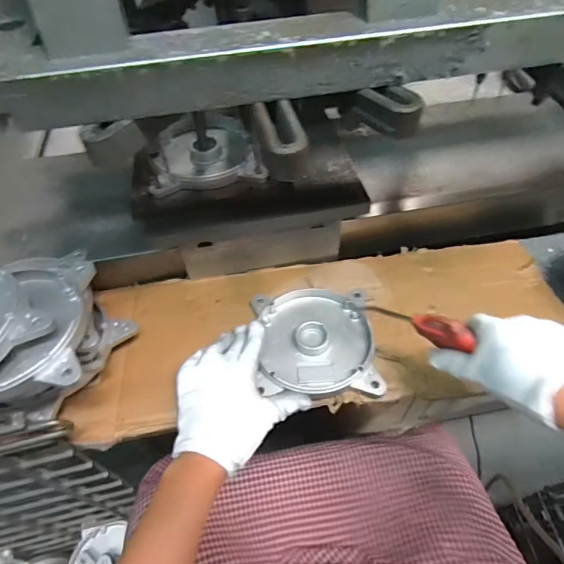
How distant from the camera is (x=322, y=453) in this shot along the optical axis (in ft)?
2.00

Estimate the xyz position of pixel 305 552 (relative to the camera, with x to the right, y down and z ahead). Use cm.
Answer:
(3.0, 34.5, 52.0)

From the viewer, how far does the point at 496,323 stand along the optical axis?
1.141ft

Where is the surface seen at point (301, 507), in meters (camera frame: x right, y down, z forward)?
(0.027, 0.314, 0.567)

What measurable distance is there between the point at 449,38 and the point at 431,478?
1.675 ft

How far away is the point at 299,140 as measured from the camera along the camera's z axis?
0.955 ft

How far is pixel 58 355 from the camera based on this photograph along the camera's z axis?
0.36 meters

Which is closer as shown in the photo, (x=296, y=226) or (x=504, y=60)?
(x=504, y=60)

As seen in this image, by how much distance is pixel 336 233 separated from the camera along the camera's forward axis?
0.55 meters

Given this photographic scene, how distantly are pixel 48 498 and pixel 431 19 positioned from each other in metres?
0.69

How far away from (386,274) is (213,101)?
0.33m

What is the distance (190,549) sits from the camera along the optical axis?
0.33 m

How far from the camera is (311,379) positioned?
17.93 inches

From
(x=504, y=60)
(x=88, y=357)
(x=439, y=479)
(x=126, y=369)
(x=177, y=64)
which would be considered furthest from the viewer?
(x=439, y=479)

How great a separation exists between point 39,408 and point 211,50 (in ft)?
1.25

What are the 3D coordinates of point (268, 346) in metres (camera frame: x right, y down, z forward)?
(-0.016, 0.076, 0.477)

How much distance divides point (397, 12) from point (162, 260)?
1.226 feet

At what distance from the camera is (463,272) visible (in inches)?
21.57

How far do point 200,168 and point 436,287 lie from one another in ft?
1.14

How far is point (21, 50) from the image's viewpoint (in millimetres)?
300

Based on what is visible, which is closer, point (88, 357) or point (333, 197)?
point (88, 357)

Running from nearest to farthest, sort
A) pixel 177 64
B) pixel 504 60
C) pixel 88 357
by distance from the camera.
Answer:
1. pixel 177 64
2. pixel 504 60
3. pixel 88 357
